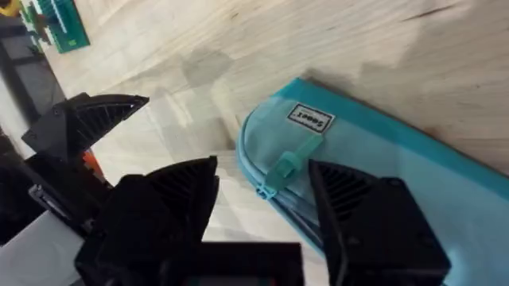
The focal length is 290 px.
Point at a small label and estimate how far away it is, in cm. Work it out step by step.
Location: (305, 115)
Endpoints: (291, 111), (329, 125)
Span in pixels = sqrt((329 - 291)^2 + (125 - 111)^2) = 40 px
Physical span ≈ 3.3 cm
Depth = focal length * physical span / span in pixels = 290 * 3.3 / 40 = 23.9 cm
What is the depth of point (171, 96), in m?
0.423
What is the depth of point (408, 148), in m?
0.199
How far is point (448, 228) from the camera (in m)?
0.190
